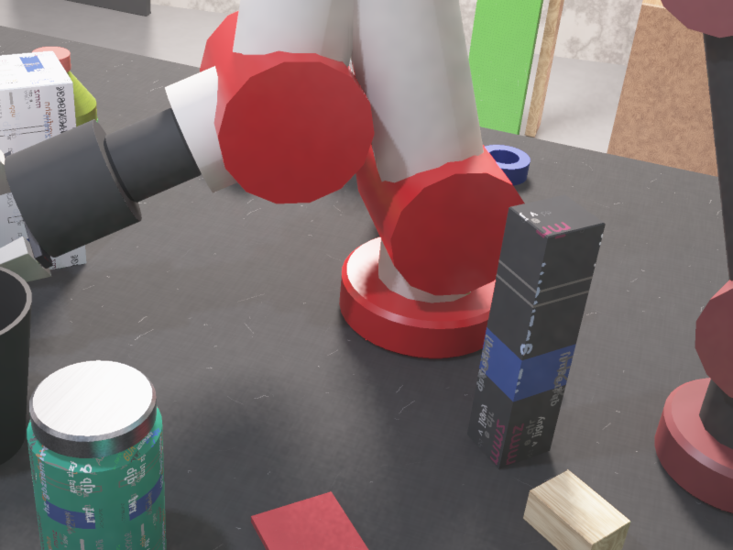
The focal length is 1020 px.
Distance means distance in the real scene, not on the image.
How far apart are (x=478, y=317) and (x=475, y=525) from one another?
18.1 centimetres

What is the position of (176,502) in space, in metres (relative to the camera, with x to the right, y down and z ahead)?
(-0.117, 0.140, 0.630)

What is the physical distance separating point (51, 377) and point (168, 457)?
0.493 feet

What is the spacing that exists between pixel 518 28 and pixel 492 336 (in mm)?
2372

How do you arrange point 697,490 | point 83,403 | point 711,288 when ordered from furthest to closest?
point 711,288, point 697,490, point 83,403

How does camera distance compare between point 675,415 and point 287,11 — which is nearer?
point 287,11

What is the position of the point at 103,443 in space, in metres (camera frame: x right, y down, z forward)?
(-0.129, 0.082, 0.500)

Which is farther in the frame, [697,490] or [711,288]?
[711,288]

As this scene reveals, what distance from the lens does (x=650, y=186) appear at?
1.048 metres

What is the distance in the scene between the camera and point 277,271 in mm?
857

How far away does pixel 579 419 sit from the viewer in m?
0.729

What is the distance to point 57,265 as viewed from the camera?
0.830m

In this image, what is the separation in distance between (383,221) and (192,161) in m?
0.141

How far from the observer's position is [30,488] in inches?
24.81

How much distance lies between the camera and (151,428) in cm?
52.4

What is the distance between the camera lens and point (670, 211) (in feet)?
3.303

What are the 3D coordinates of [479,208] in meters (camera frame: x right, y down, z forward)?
(0.079, -0.047, 0.717)

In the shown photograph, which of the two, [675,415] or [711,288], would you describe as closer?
[675,415]

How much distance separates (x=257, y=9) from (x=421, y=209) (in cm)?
17.3

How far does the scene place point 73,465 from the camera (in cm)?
50.5

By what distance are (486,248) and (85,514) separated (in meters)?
0.346

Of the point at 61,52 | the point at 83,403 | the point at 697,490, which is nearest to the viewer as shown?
the point at 83,403

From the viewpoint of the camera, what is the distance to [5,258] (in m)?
0.666
